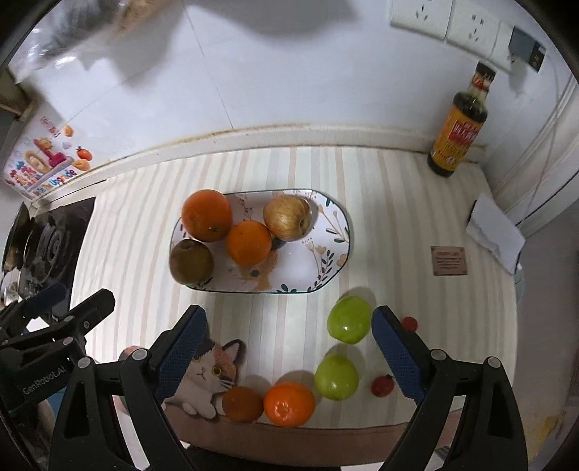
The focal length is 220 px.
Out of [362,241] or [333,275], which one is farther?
[362,241]

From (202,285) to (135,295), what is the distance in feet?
0.541

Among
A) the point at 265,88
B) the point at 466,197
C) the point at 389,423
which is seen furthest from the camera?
the point at 466,197

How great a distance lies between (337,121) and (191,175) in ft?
0.996

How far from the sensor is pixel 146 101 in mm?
284

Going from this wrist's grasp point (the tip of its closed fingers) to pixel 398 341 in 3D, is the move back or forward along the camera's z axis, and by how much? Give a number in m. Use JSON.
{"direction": "back", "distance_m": 0.050}

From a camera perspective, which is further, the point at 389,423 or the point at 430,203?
the point at 430,203

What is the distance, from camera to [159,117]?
0.328 metres

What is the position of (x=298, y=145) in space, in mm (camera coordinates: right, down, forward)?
(21, -196, 405)

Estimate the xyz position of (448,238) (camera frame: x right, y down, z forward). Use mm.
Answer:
(268, -14, 305)

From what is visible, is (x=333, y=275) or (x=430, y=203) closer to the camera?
(x=333, y=275)

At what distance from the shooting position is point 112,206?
42.2cm

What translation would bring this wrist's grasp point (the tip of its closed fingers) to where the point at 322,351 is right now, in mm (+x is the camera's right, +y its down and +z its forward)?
(45, 104, 146)

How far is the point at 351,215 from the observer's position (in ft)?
1.114

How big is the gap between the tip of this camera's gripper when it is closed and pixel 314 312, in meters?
0.178

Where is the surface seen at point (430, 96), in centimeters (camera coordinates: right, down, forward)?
(23.9, -25.1, 25.4)

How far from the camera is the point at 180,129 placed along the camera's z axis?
368 mm

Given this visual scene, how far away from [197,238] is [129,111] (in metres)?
0.314

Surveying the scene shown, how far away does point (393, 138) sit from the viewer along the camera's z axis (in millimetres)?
355

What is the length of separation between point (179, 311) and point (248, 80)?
381 millimetres

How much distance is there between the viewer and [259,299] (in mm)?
310

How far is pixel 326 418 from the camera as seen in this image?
0.783 ft

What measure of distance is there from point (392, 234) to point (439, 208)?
11.5 centimetres

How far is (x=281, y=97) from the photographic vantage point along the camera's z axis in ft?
1.015

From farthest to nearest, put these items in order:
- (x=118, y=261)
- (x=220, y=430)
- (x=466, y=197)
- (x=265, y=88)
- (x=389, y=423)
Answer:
1. (x=118, y=261)
2. (x=466, y=197)
3. (x=265, y=88)
4. (x=220, y=430)
5. (x=389, y=423)

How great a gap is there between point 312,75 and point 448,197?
31.6 cm

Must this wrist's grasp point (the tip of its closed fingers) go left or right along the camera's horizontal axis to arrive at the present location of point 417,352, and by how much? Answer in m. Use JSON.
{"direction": "right", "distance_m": 0.049}
